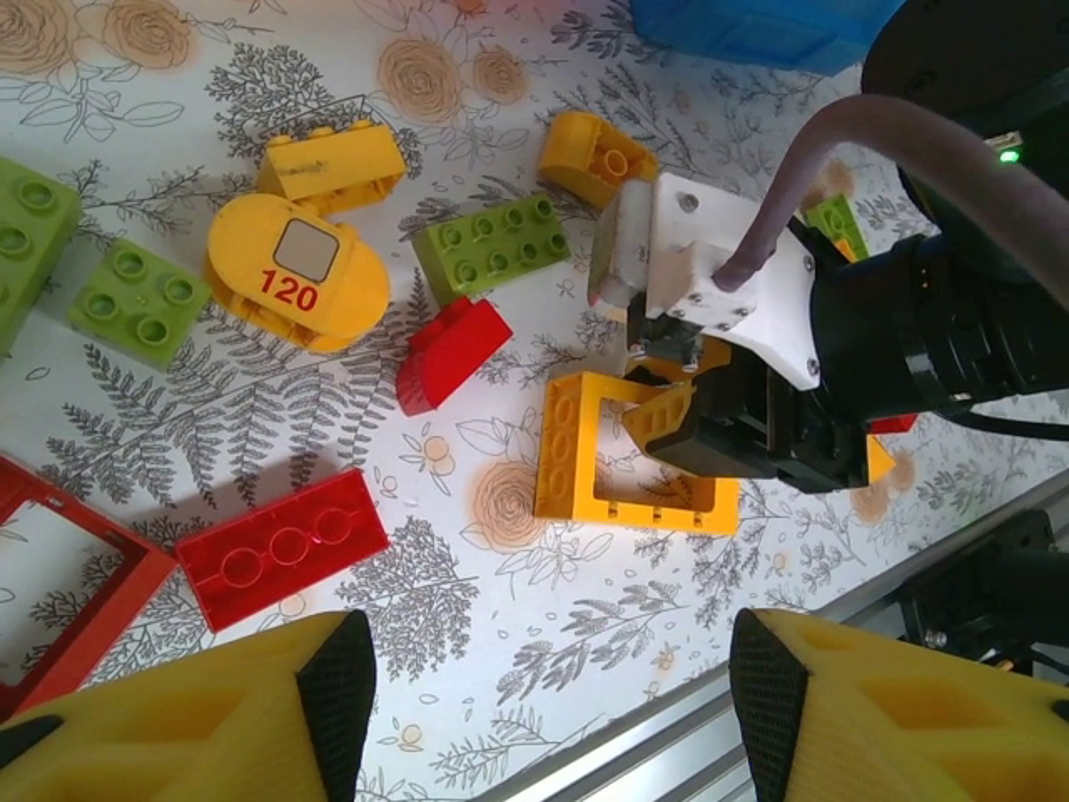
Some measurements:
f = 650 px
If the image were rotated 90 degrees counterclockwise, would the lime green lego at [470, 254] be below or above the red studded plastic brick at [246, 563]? Above.
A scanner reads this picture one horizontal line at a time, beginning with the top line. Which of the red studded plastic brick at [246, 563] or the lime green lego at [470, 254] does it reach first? The lime green lego.
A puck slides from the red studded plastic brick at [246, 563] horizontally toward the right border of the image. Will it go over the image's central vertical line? Yes.
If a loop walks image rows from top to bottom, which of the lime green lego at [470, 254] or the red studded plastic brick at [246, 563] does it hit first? The lime green lego.
